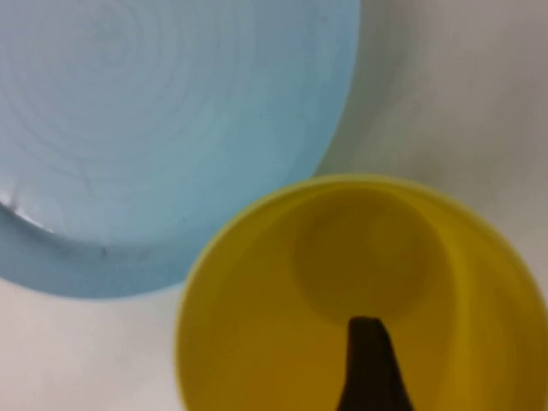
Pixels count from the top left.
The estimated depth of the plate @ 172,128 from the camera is 22 cm.
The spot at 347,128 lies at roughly 21 cm from the camera.
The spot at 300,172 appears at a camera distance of 21 cm.
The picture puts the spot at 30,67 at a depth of 23 cm.
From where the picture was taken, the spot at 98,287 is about 23 cm away.
